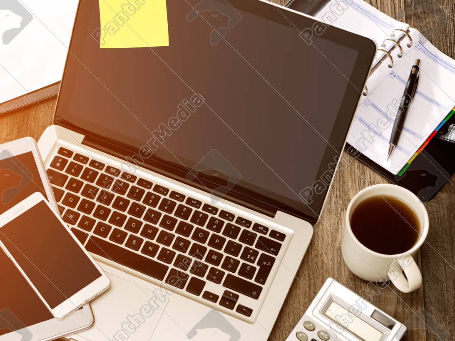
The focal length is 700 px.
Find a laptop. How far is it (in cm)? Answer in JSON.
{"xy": [195, 163], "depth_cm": 79.9}
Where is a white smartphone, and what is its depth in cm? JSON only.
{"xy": [48, 255], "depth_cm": 78.0}
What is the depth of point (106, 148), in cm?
83.1
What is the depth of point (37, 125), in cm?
85.5
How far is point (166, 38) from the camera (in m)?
0.786
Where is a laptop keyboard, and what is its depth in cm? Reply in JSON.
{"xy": [167, 232], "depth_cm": 79.5}
